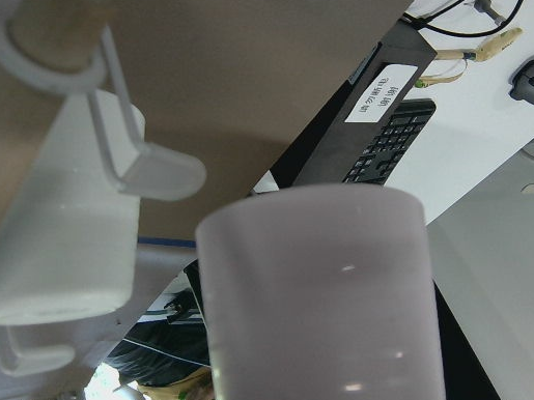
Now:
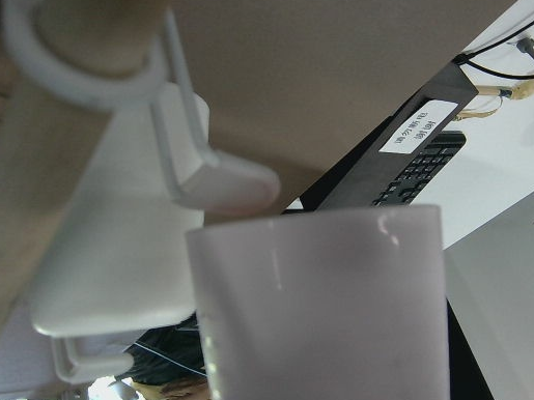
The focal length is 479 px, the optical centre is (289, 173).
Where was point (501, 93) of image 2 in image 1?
[465, 56]
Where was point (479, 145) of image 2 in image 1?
[450, 111]
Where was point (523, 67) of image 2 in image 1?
[481, 26]
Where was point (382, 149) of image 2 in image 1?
[347, 119]
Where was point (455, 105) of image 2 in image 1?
[415, 68]
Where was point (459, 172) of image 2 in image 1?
[435, 141]
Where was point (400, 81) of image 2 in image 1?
[350, 44]
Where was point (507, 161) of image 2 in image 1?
[481, 125]
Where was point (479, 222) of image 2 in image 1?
[462, 190]
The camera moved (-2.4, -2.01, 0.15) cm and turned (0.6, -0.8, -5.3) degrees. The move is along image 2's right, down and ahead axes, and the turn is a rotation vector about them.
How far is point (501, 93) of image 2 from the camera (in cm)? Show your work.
Match in image 1: (465, 56)
Lens distortion: small
Corrected for the turn = (465, 56) rotated by (-0.6, 0.8, 5.3) degrees = (482, 78)
Disparity in x = 482 - 501 = -19 px
Pixels from centre = 482 - 289 = 193 px
Depth = (focal length * move right - pixels from centre * move ahead) / disparity = (479 * (-2.4) - 193 * 0.15) / (-19) = (-1149.6 - 28.95) / (-19) = -1178.55 / (-19) = 62.0 cm
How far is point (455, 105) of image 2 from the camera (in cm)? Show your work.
Match in image 1: (415, 68)
Lens distortion: small
Corrected for the turn = (415, 68) rotated by (-0.6, 0.8, 5.3) degrees = (431, 85)
Disparity in x = 431 - 455 = -24 px
Pixels from centre = 431 - 289 = 142 px
Depth = (focal length * move right - pixels from centre * move ahead) / disparity = (479 * (-2.4) - 142 * 0.15) / (-24) = (-1149.6 - 21.3) / (-24) = -1170.9 / (-24) = 48.8 cm
